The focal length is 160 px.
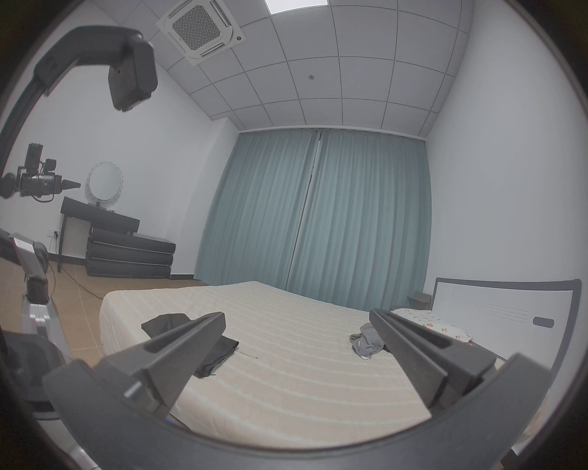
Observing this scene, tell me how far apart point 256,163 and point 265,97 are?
105.0 centimetres

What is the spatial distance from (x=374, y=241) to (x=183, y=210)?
2.76 meters

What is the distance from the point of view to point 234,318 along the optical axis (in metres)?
0.73

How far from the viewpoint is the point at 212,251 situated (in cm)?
239.4

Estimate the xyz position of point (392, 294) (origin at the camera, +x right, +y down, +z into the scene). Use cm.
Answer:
(116.7, 69.6, 163.0)

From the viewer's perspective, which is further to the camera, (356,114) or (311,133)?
(311,133)

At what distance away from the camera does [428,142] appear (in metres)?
1.68

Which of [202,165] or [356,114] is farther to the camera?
[202,165]

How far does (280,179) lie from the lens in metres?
2.29

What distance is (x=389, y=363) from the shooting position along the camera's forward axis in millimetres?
520

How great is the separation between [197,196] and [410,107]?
332.3 cm

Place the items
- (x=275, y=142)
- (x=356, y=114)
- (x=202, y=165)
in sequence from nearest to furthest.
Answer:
(x=356, y=114) < (x=202, y=165) < (x=275, y=142)

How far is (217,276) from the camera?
7.499 ft

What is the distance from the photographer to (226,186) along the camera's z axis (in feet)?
8.47

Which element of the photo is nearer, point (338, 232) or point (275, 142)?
point (338, 232)

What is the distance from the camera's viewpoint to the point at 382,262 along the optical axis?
5.644 feet

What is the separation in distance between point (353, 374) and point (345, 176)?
2.12 metres

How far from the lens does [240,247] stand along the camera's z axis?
7.411 ft

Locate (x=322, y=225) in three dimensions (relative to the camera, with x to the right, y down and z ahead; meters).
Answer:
(0.356, -0.129, 1.995)

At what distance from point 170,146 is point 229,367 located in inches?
114.88

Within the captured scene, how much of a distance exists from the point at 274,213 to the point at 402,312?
6.238ft

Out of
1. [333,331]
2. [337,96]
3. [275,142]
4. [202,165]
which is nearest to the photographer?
[333,331]

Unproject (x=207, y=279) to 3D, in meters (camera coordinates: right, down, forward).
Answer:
(-1.393, 0.705, 2.329)
